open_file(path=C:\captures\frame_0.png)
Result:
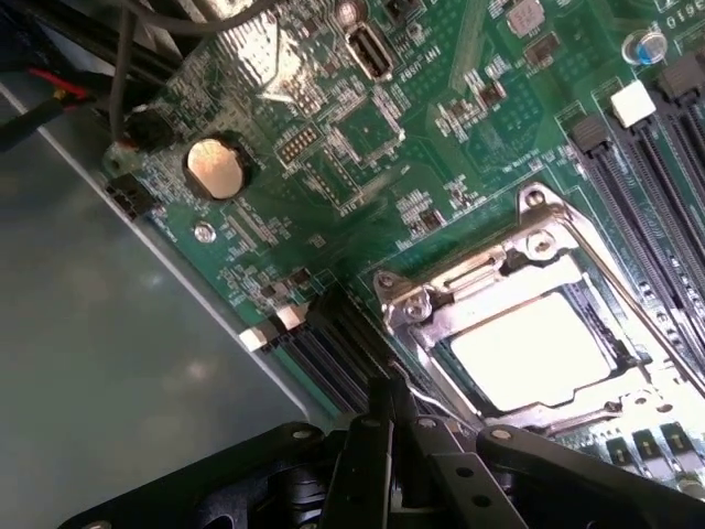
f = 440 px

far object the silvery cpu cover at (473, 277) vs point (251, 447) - The silvery cpu cover at (473, 277)
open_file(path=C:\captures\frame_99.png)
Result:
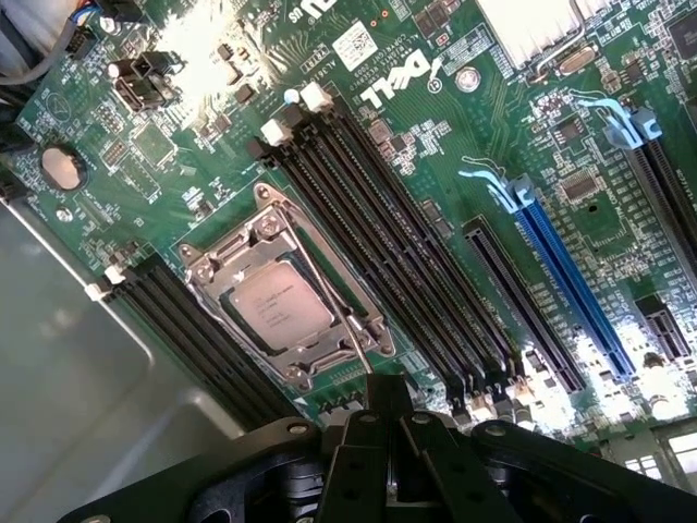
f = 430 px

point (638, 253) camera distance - 16.1 cm
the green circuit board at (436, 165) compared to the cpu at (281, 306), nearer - The green circuit board
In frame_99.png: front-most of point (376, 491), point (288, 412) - Point (376, 491)
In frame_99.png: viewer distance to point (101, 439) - 20.3 cm
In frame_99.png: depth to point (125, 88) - 16.4 cm
